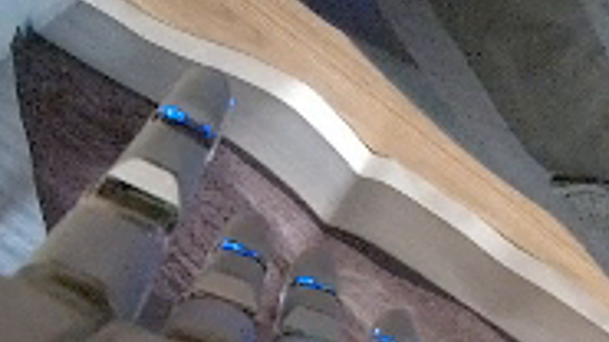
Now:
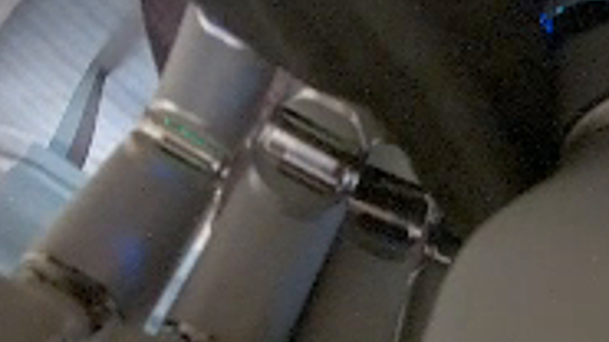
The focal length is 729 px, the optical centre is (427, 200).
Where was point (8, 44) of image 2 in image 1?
out of view
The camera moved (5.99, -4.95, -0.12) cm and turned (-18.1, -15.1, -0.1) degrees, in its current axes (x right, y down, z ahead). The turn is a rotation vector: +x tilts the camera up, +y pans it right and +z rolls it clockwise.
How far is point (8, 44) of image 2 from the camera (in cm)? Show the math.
In image 1: out of view, so can't triangulate
Depth by eye: about 45.9 cm
